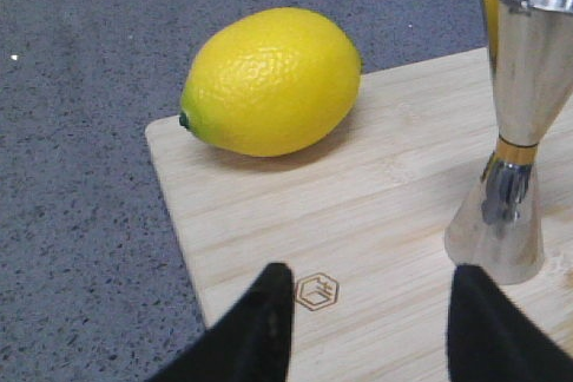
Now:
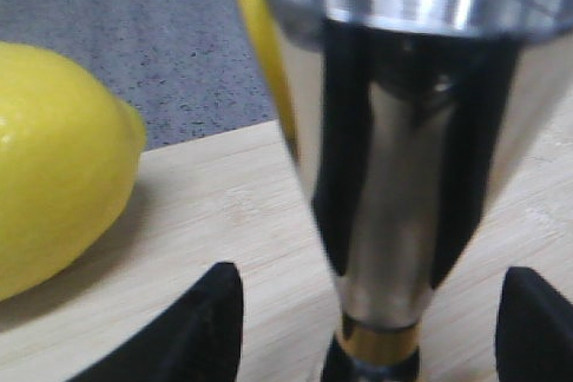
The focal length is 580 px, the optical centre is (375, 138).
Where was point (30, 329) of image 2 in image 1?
[306, 168]
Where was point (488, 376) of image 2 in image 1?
[567, 209]
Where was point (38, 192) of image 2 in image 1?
[324, 90]
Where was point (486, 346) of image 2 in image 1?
[567, 194]
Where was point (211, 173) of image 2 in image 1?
[385, 94]
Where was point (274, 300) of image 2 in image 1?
[436, 164]
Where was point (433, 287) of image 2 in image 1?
[546, 123]
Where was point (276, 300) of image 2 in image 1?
[438, 164]
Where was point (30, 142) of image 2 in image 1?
[321, 62]
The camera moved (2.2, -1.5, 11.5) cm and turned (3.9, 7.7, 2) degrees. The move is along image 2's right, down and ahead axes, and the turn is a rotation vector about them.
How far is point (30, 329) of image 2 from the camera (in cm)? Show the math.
Same point in image 1: (306, 168)
Lens distortion: small
With the camera's turn undone = (306, 168) rotated by (-3.9, -7.7, -2) degrees = (226, 213)
Parallax in x = 226 - 30 = 196 px
Pixels from centre = 226 - 375 = -149 px
Depth = (focal length * move right - pixels from centre * move ahead) / parallax = (580 * 2.2 - (-149) * 11.5) / 196 = (1276 - (-1713.5)) / 196 = 2989.5 / 196 = 15.3 cm
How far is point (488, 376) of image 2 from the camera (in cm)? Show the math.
Same point in image 1: (567, 209)
Lens distortion: small
With the camera's turn undone = (567, 209) rotated by (-3.9, -7.7, -2) degrees = (488, 241)
Parallax in y = 241 - 376 = -135 px
Pixels from centre = 241 - 138 = 103 px
Depth = (focal length * move down - pixels from centre * move ahead) / parallax = (580 * (-1.5) - 103 * 11.5) / (-135) = (-870 - 1184.5) / (-135) = -2054.5 / (-135) = 15.2 cm
